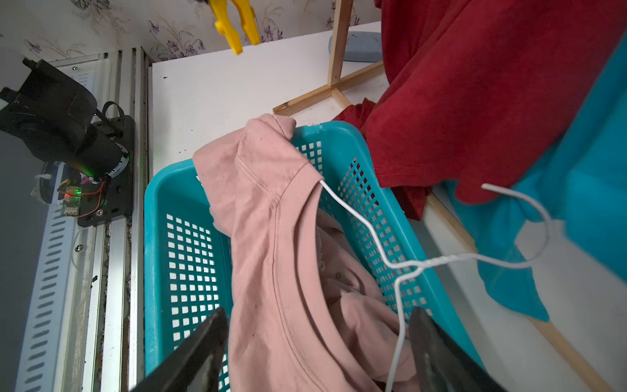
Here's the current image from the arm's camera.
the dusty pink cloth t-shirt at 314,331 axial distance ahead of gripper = 5 centimeters
